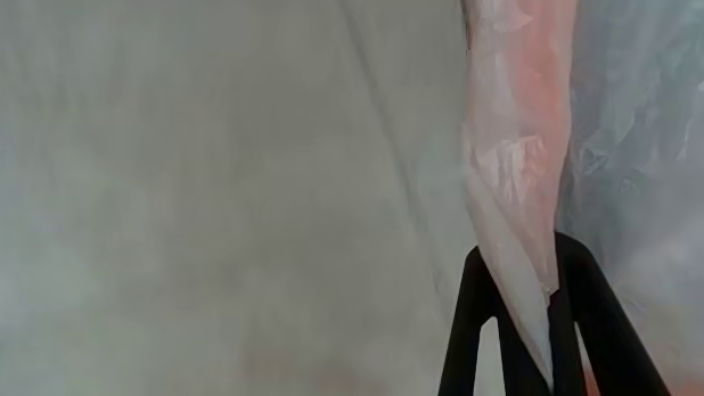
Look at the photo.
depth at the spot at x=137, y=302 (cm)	47.5
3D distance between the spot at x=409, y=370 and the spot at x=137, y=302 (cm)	17.3
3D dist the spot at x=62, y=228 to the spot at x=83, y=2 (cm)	13.0
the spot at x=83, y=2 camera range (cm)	43.3
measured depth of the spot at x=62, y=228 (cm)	46.8
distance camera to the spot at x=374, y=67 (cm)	41.9
